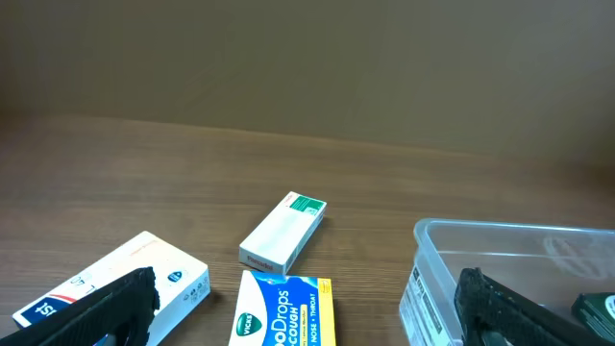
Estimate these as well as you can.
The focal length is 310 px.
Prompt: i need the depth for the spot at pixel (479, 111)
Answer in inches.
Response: Depth: 24.2 inches.

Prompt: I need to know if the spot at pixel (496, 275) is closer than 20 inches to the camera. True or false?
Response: true

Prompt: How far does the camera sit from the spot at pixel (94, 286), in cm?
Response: 22.8 centimeters from the camera.

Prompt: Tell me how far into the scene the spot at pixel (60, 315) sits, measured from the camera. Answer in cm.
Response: That's 6.4 centimeters.

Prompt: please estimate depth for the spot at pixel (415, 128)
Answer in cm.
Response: 62.7 centimeters from the camera.

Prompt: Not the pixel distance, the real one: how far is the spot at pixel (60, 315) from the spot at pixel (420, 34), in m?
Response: Looks like 0.593 meters.

